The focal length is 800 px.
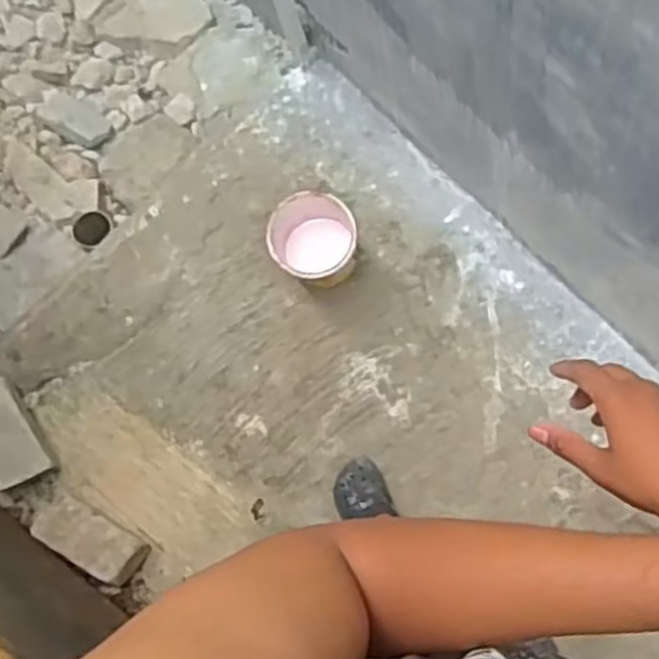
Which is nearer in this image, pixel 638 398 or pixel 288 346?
pixel 638 398

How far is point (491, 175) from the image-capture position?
1.495 metres

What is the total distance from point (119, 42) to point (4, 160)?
1.166 ft

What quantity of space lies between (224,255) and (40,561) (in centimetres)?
66.2

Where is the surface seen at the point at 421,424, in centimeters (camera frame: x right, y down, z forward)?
(18.9, 19.3, 156.9)

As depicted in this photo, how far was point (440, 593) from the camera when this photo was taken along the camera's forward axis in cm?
42.3

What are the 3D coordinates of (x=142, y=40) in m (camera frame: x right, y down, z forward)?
(-0.384, -0.616, 1.911)

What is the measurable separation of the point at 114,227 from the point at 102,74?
37.2 centimetres

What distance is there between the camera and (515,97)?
1.219 m

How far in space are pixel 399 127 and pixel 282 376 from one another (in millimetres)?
556

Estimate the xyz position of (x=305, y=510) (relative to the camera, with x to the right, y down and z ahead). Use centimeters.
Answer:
(-4.0, 35.5, 154.8)

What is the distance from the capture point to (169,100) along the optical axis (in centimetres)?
185.7

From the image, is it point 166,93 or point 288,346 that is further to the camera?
point 166,93

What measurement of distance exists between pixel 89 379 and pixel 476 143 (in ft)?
2.828

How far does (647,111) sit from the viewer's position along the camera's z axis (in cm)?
98.3

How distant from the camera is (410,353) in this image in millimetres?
1602

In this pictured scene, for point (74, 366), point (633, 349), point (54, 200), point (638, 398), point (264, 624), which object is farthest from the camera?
point (54, 200)

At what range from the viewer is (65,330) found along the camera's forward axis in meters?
1.656

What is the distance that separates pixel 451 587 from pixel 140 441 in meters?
1.265

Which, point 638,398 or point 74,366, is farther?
point 74,366

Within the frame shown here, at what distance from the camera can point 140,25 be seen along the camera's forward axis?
191.2 centimetres

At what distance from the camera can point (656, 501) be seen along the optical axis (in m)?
0.468

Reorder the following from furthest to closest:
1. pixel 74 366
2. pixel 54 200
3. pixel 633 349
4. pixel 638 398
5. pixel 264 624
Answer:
pixel 54 200
pixel 74 366
pixel 633 349
pixel 638 398
pixel 264 624
